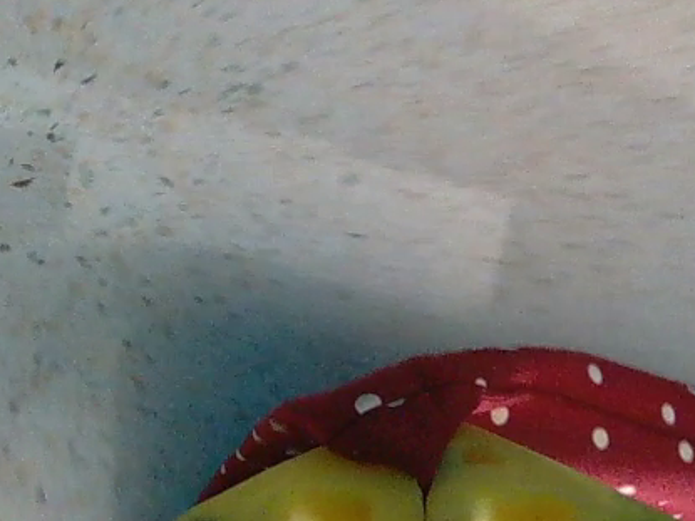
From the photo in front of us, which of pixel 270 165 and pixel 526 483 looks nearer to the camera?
pixel 526 483

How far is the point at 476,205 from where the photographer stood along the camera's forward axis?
0.21 metres

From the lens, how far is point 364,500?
0.234 feet

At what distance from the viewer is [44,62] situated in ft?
0.50

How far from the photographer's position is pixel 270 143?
0.18 m

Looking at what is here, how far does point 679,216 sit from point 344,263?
0.15 meters

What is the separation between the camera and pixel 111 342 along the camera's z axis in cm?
16.7

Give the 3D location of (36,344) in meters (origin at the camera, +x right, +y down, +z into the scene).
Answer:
(-0.072, 0.019, 0.160)

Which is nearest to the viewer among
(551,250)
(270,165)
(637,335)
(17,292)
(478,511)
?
(478,511)

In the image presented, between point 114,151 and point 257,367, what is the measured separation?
0.07 meters

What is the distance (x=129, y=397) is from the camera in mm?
170

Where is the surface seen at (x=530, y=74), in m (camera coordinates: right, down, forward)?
(0.063, -0.064, 0.216)

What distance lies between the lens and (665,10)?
0.797ft

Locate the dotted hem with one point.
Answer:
[684, 473]

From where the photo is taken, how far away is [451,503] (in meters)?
0.07

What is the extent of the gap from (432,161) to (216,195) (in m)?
0.07

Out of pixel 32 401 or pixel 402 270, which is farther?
pixel 402 270

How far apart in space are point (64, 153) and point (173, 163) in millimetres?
25
